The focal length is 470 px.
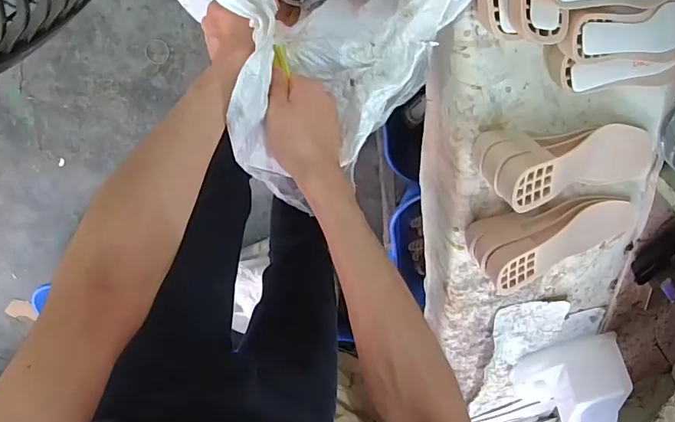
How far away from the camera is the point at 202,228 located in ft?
2.053

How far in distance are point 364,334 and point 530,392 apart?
0.534 meters

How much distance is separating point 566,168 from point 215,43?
387mm

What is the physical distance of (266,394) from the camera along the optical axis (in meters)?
0.510

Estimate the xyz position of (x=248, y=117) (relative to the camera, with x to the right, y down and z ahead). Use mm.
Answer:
(-79, -86, 419)

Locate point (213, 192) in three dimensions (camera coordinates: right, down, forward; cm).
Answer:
(-17.4, -2.8, 65.4)

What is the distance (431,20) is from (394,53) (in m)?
0.053

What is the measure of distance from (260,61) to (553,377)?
0.673 metres

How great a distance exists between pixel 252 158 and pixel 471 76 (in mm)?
234

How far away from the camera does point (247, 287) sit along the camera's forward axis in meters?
1.301

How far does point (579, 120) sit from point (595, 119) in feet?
0.090

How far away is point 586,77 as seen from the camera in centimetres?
42.0

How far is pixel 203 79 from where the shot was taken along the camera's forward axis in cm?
41.3

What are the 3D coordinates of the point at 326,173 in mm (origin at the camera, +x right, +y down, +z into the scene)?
(-9, -32, 410)

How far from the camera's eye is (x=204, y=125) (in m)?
0.405

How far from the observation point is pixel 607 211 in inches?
21.91

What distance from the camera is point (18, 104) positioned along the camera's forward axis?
1.090 meters

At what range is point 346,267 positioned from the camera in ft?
1.309
